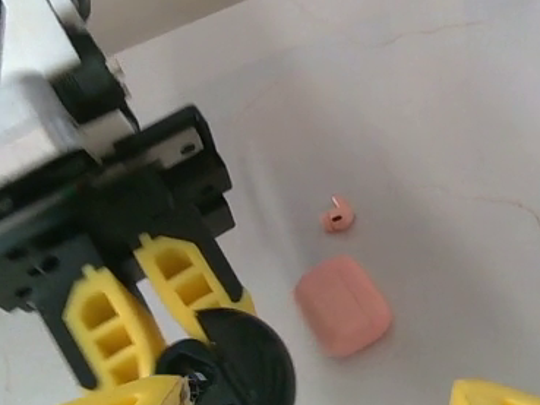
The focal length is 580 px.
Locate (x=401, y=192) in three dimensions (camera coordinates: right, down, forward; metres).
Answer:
(0.091, -0.007, 0.391)

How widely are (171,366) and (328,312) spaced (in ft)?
0.51

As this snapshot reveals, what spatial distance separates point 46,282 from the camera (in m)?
0.20

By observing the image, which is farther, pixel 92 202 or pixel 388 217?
pixel 388 217

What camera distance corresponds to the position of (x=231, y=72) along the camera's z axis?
55.6 centimetres

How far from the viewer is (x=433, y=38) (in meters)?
0.49

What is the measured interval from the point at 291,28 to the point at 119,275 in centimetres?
42.9

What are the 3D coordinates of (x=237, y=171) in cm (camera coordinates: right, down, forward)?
(-2.5, -2.5, 46.0)

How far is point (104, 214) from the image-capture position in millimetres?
201

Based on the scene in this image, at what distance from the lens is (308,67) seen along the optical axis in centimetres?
52.3

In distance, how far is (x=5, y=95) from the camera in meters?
0.15

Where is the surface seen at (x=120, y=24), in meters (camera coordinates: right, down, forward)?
(-0.180, -0.216, 0.703)

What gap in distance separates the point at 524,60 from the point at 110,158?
1.169 feet

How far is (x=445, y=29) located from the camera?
0.50 m

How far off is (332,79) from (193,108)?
0.990 feet

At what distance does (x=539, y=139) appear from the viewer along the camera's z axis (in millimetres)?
382

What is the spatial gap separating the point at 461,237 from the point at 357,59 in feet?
0.72

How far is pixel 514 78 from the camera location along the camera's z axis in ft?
1.40

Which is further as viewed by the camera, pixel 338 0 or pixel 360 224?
pixel 338 0

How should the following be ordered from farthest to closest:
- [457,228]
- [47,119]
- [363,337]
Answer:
1. [457,228]
2. [363,337]
3. [47,119]

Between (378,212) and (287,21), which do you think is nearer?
(378,212)

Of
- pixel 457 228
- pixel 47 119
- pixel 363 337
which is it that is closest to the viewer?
pixel 47 119

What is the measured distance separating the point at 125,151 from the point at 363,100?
294mm
